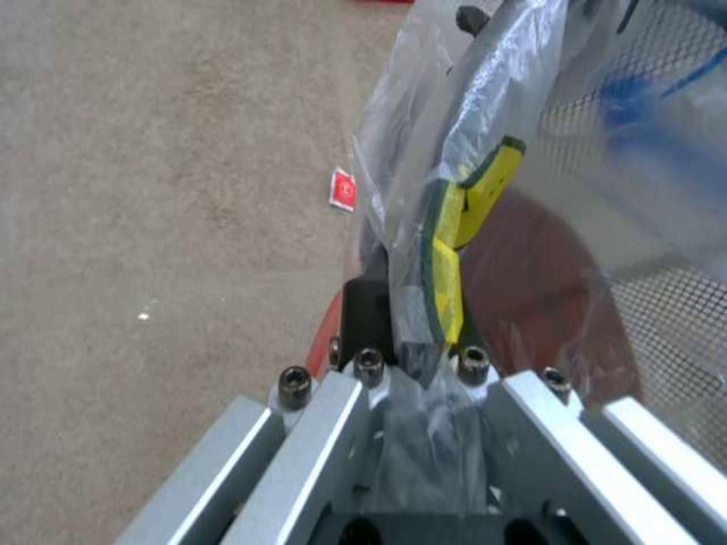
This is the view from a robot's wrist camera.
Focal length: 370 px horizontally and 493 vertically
is the camera less than 90 millimeters away from the trash bin near (531, 273)
True or false? false
What's the camera's distance to the spot at (221, 431) in millimeters? Just the number. 77
distance from camera to the spot at (599, 88) in millimeters? Just the number. 166
Which has the lower depth value, the spot at (462, 398) or the spot at (700, 46)? spot at (462, 398)
Which is at less depth: the spot at (604, 465) or the spot at (86, 449)? spot at (604, 465)
Could you estimate how far the spot at (22, 404) is from the camera in millimeters? Just the number. 360
